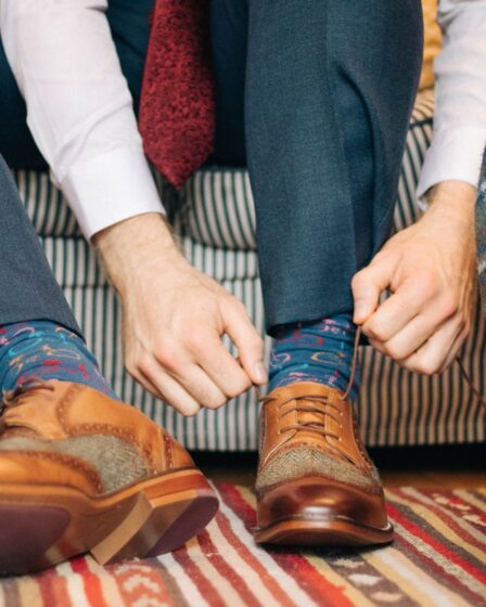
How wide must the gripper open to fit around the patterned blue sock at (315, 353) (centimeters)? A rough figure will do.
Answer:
8 centimeters
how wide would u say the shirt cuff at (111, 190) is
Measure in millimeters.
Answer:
83 millimeters
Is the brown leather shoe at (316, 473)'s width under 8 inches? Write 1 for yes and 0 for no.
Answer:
1
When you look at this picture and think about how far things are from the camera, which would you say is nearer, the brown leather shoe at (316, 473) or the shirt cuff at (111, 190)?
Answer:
the brown leather shoe
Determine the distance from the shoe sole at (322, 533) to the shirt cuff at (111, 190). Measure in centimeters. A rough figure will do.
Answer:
40 centimeters
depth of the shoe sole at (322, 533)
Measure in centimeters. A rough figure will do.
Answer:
104 centimeters
